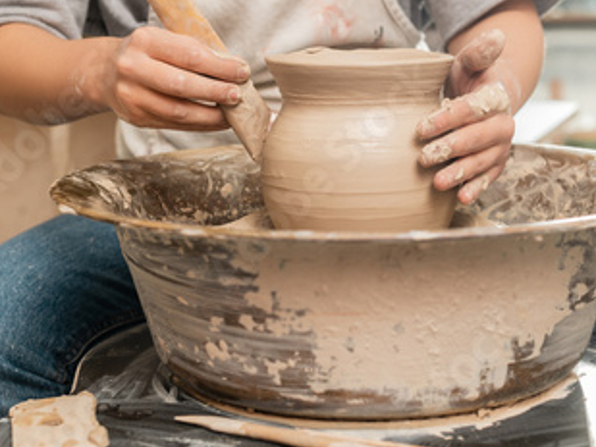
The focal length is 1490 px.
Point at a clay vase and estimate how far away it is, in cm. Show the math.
Position in the image: (353, 141)
Opposite edges: (340, 230), (367, 51)
Apparent span = sqrt((367 - 340)^2 + (230 - 51)^2) = 181 px
Physical span: about 13.5 cm
Distance = focal length * physical span / apparent span = 1490 * 13.5 / 181 = 111.1 cm
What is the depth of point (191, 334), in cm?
105.7
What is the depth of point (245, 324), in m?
1.023
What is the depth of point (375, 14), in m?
1.476
